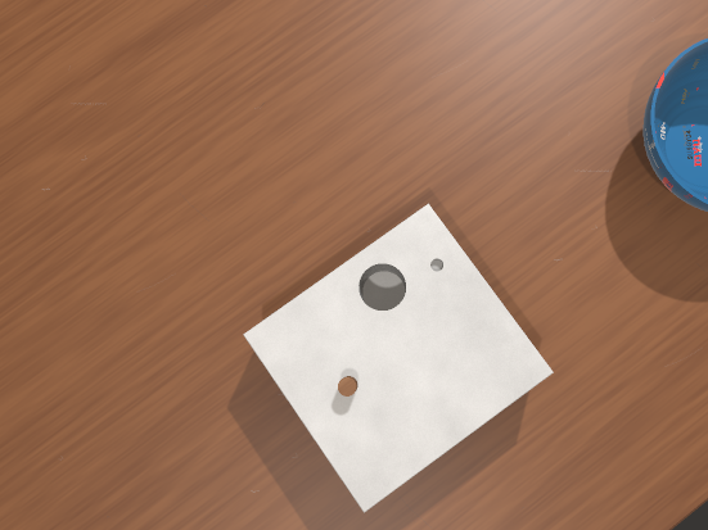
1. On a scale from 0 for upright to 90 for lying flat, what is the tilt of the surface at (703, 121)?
90 deg
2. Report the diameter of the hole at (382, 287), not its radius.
2.8 centimetres
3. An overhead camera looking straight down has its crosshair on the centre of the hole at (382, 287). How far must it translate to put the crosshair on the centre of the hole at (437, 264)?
3.4 centimetres
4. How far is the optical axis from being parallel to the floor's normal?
8 deg
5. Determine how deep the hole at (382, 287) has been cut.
4.2 centimetres
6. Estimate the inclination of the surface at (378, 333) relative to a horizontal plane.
0 deg
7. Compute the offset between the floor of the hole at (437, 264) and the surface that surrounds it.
0.4 centimetres
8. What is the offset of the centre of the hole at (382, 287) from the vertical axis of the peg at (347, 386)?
5.9 centimetres
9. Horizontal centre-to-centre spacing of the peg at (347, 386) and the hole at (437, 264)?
8.6 centimetres
